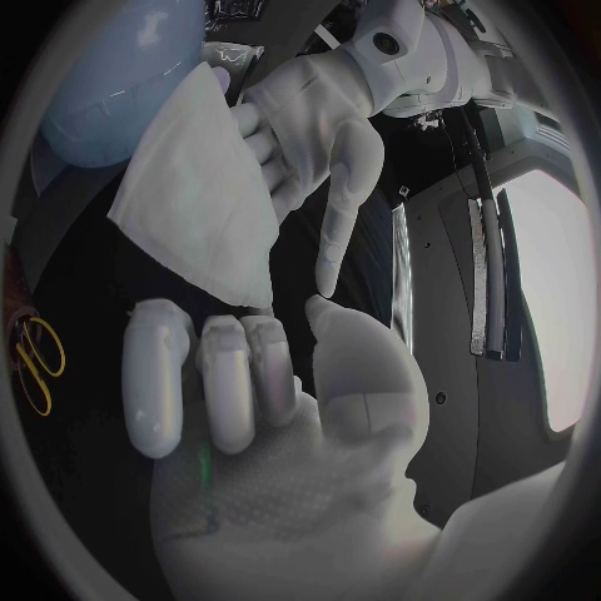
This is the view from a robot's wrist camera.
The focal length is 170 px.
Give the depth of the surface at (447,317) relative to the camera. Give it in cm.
The depth is 106.2 cm.
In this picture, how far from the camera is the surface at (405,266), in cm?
Estimated at 170.8 cm.
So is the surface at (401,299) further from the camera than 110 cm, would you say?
Yes.
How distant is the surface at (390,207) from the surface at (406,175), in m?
Roughly 0.504 m.
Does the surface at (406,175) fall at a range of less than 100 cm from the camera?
No.
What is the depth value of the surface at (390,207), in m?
Its depth is about 2.367 m.
